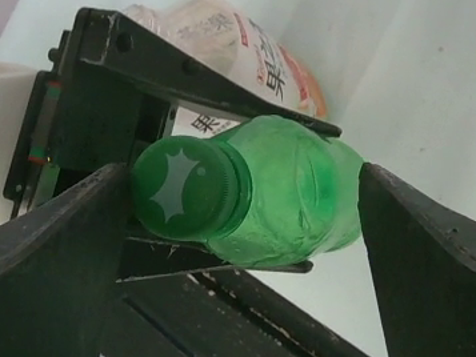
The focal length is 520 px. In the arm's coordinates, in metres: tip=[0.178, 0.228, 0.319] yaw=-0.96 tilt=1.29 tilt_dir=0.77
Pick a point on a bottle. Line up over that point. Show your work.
Bottle: pixel (264, 191)
Spot straight below the gripper: (245, 178)
Error right in the image: about -0.006 m (as if seen from straight overhead; perspective puts the point's pixel right of the landing spot)
Error up in the image: about 0.002 m
Image right, in the arm's axes = (cos(yaw), sin(yaw)) = (cos(-0.96), sin(-0.96)) = (0.574, -0.819)
Image up, in the arm's axes = (-sin(yaw), cos(yaw)) = (0.819, 0.574)
Move = error right * image right + error up * image up = -0.006 * (0.574, -0.819) + 0.002 * (0.819, 0.574) = (-0.002, 0.006) m
New position = tip + move = (0.178, 0.228) + (-0.002, 0.006) = (0.176, 0.234) m
Length of the move = sqrt((-0.002)^2 + 0.006^2) = 0.006 m
Already lined up (within 0.02 m)? 0.006 < 0.02, so yes
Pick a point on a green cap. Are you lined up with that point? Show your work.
Green cap: pixel (191, 181)
Spot straight below the gripper: (245, 178)
Error right in the image: about -0.009 m
Error up in the image: about -0.002 m
Image right, in the arm's axes = (cos(yaw), sin(yaw)) = (cos(-0.96), sin(-0.96)) = (0.574, -0.819)
Image up, in the arm's axes = (-sin(yaw), cos(yaw)) = (0.819, 0.574)
Move = error right * image right + error up * image up = -0.009 * (0.574, -0.819) + (-0.002) * (0.819, 0.574) = (-0.007, 0.006) m
New position = tip + move = (0.178, 0.228) + (-0.007, 0.006) = (0.171, 0.234) m
Length of the move = sqrt((-0.007)^2 + 0.006^2) = 0.009 m
Lined up (within 0.02 m)? 0.009 < 0.02, so yes
